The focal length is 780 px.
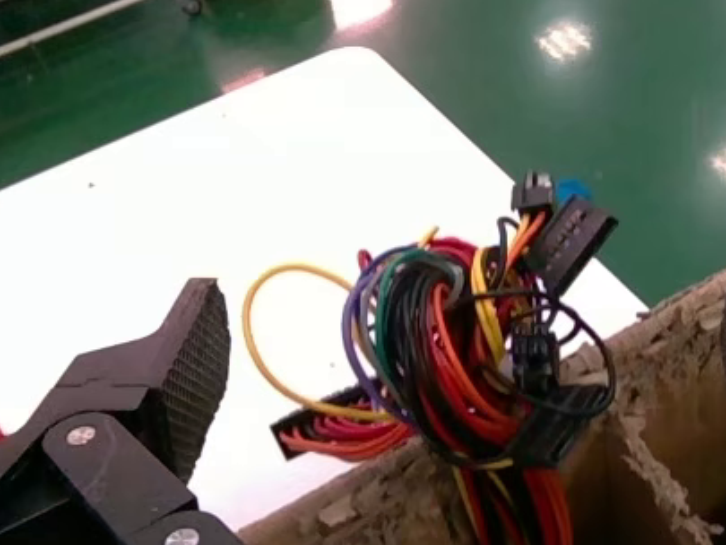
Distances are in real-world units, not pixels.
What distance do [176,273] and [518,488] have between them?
55.3 cm

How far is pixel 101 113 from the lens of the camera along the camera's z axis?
2521 mm

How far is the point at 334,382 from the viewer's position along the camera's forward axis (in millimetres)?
576

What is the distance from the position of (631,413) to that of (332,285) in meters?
0.451

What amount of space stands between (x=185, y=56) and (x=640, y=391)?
8.743 ft

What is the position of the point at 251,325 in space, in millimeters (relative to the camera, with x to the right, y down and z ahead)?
(-88, 42, 641)

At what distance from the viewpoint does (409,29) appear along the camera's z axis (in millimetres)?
2443

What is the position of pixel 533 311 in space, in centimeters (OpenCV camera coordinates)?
(4.0, 0.9, 17.9)

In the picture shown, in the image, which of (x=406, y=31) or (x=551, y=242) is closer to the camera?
(x=551, y=242)

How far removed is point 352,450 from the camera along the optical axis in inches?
9.14

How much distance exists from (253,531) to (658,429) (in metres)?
0.115

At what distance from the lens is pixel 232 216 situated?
2.459 feet

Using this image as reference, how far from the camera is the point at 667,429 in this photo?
0.724 ft

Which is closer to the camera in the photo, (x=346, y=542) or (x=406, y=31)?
(x=346, y=542)

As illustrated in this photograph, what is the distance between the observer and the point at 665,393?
0.215m

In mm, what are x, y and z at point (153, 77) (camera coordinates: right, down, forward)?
(-684, -641, 2615)

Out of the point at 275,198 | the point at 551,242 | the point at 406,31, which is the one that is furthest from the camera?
the point at 406,31

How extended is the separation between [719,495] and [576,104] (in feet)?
6.008

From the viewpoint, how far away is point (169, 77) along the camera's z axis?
2588 mm

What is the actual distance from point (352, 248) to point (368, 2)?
2.162 metres

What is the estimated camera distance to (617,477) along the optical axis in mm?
207

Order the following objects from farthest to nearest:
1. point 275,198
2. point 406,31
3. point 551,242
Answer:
1. point 406,31
2. point 275,198
3. point 551,242

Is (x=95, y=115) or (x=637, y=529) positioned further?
(x=95, y=115)
